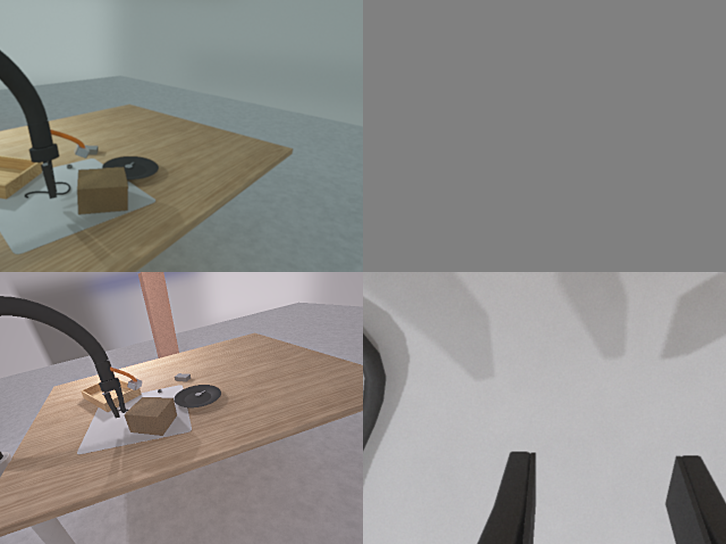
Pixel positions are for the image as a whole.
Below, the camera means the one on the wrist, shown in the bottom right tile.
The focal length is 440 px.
Tell me which of the point at (605, 288) and the point at (366, 489) sits nearer to the lens. Of the point at (605, 288) and the point at (366, 489), the shallower in depth is the point at (605, 288).
How far away does the point at (373, 488) sit from the point where this was shot? The distance from the camera to the point at (373, 488) is 165 millimetres.
Please estimate how far the point at (374, 404) lies from the point at (557, 352). The direct distance between the point at (374, 404) and the point at (557, 352) works out to 62 millimetres.
Camera distance of the point at (486, 396)? The point at (486, 396) appears at a camera distance of 154 millimetres.
Using depth, how far is the point at (605, 288) from the point at (373, 488)? The point at (605, 288) and the point at (373, 488) are 110 millimetres apart.
How far into the scene is the point at (374, 404), counting from the camera? The camera sees the point at (374, 404) at a depth of 143 millimetres.
Where along the depth axis is the point at (557, 352), counting from the camera? The z-distance from the camera to the point at (557, 352) is 150 millimetres.
